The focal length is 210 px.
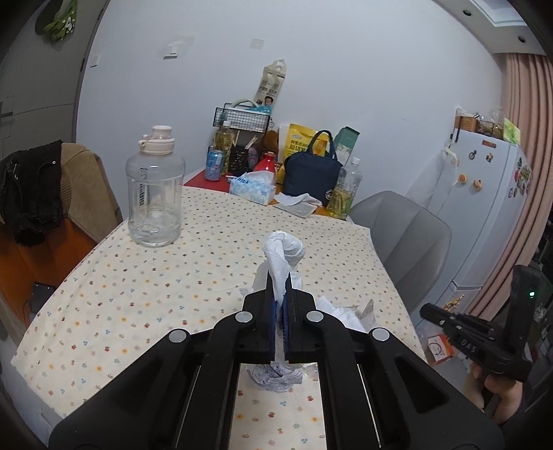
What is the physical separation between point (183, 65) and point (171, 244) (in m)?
1.060

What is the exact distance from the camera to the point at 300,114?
3.276 feet

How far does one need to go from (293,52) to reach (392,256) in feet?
3.576

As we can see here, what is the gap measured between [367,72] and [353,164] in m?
0.666

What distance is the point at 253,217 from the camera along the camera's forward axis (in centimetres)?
60.0

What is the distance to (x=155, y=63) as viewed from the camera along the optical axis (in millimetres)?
832

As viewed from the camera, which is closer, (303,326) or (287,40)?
(303,326)

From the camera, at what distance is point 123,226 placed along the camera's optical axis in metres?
0.393

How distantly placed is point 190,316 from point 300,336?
259mm

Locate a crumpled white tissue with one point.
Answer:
(284, 256)

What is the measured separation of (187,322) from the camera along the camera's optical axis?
0.261 metres

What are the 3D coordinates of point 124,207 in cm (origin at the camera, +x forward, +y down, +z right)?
(120.0, -9.9, -104.8)

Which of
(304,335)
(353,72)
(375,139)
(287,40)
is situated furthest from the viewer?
(375,139)

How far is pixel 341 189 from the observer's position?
74.0 cm

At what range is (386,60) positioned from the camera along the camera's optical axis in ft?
2.707

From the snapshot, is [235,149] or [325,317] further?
[235,149]

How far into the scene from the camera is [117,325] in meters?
0.207

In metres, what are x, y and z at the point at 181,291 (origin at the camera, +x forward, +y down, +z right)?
(0.307, 0.112, -0.153)

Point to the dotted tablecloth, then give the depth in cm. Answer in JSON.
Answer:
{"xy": [138, 294], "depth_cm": 26.8}
